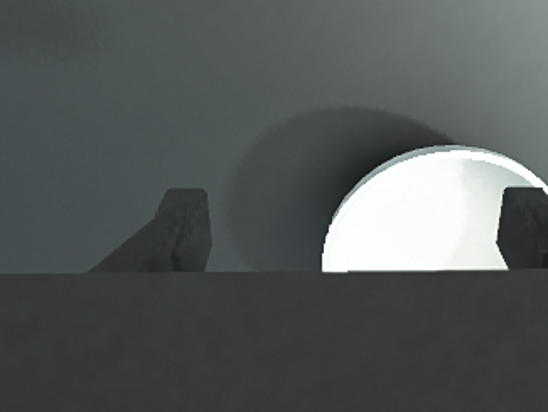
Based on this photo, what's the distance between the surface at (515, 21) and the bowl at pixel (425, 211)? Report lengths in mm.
About 91 millimeters
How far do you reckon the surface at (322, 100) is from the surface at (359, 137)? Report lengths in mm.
About 23 millimeters
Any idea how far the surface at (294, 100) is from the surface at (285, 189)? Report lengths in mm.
About 43 millimeters
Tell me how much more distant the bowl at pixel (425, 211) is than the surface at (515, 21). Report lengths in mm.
About 44 millimeters
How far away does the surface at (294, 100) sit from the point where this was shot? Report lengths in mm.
About 231 millimeters
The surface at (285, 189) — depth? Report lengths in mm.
About 254 millimeters
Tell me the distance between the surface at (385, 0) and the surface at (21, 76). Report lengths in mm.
About 148 millimeters
